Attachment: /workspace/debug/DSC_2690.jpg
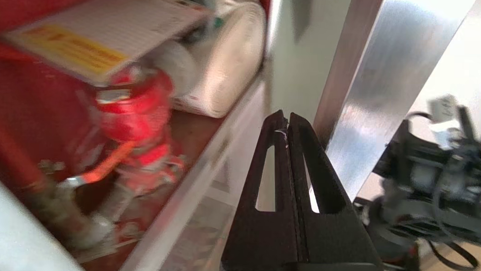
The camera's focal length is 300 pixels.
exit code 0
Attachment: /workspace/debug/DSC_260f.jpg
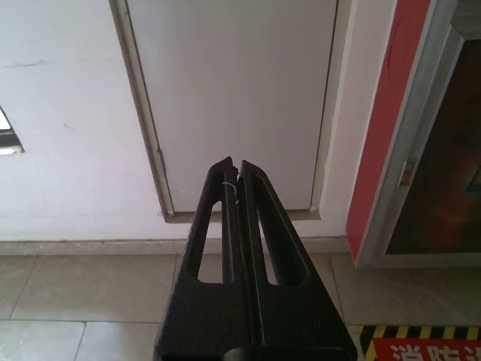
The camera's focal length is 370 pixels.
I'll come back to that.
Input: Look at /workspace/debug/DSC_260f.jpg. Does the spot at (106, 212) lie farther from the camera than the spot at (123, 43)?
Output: Yes
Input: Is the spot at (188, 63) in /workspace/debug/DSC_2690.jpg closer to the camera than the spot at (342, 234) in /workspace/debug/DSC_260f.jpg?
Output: Yes
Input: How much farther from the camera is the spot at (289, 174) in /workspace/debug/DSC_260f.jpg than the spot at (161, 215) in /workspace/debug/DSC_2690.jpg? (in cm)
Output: 77.7 centimeters
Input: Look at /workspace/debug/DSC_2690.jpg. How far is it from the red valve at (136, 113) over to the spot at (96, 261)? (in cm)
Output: 23.3 centimeters
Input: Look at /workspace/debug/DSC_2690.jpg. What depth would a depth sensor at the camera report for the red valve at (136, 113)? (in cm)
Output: 40.9 centimeters
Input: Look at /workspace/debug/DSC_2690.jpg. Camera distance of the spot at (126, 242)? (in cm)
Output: 47.8 centimeters
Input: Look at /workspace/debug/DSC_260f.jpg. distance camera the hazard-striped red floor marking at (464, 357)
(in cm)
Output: 118.9 centimeters
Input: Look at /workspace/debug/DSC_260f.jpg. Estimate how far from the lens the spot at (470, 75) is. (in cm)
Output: 81.4 centimeters
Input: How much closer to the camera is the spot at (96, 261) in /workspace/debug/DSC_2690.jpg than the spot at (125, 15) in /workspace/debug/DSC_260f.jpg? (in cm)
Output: 45.6 centimeters
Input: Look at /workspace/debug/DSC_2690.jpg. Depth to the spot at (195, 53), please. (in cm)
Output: 55.9 centimeters
